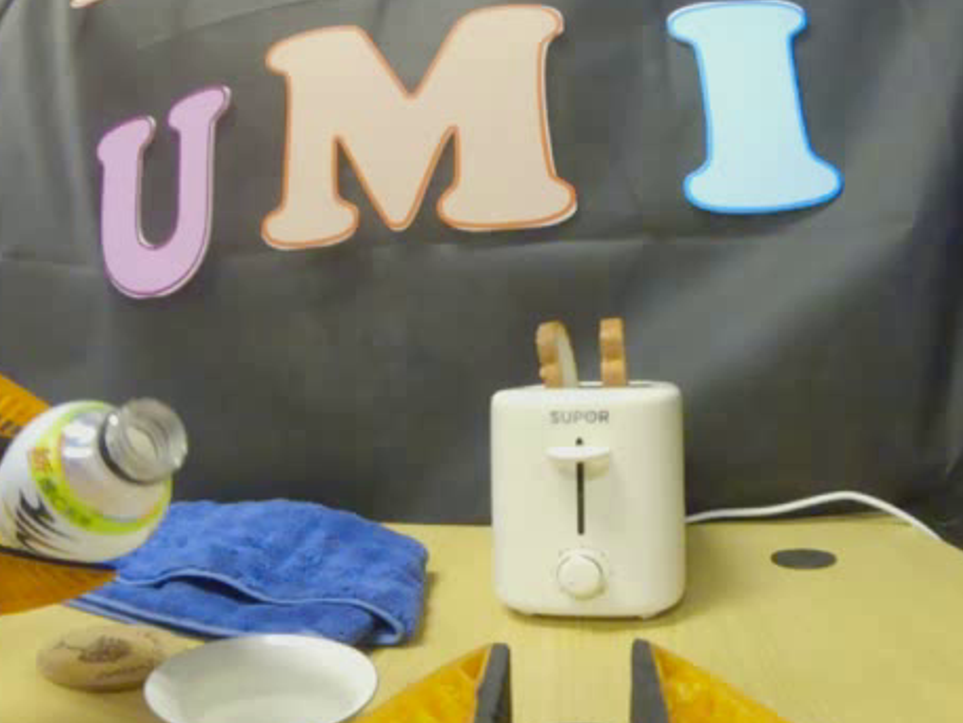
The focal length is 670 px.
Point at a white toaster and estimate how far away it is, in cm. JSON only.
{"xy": [588, 454], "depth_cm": 44.3}
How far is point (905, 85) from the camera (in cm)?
70.4
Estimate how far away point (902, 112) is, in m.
0.705
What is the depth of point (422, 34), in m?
0.758
